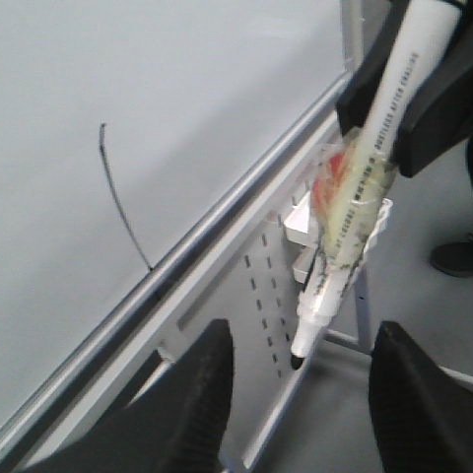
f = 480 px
Q1. Advance the TCP 3cm along its approach direction: would it remain short of the white marker at (357, 196)?
A1. yes

Q2. Give a pixel on the stroke, and its distance along the optical axis in cm.
A2. (120, 203), 38.4cm

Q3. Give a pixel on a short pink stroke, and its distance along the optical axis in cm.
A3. I can't spot any short pink stroke.

